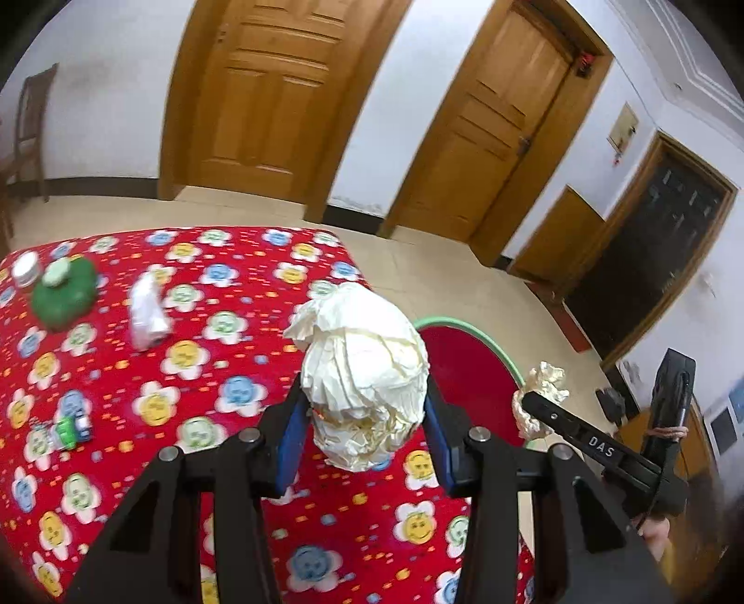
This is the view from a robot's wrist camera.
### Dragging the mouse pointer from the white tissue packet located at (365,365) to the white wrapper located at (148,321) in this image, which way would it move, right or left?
left

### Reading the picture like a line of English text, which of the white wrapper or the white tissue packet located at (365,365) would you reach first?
the white wrapper

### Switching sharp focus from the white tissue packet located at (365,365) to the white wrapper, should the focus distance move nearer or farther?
farther

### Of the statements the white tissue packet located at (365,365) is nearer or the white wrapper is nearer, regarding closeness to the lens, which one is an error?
the white wrapper is nearer

